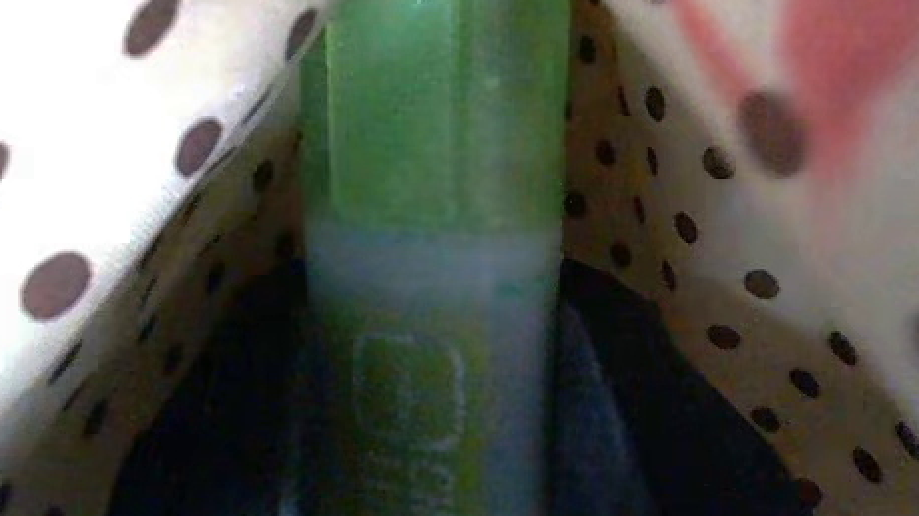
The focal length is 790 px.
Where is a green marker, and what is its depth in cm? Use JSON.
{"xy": [433, 134], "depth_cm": 7.3}
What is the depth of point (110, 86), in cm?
5.9
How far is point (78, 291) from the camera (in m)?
0.063
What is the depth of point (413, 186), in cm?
7.4
